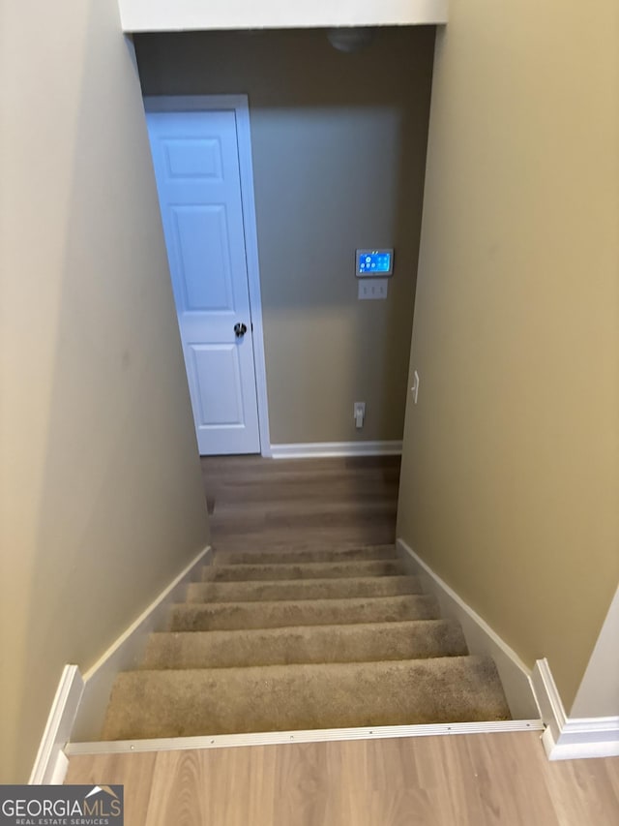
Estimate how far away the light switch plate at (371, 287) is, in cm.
335.9
